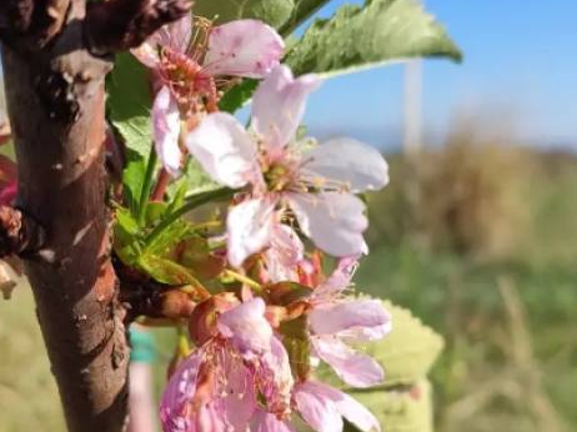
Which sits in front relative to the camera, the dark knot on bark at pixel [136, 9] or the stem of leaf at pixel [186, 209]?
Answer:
The dark knot on bark, by the look of it.
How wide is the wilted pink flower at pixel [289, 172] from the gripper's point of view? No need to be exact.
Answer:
4 cm wide.
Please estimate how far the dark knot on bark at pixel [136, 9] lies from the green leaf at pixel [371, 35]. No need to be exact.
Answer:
Looks like 10 cm.
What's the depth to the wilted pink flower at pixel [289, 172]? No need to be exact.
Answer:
I'd say 27 cm.
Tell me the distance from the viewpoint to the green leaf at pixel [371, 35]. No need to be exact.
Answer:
Its depth is about 30 cm.
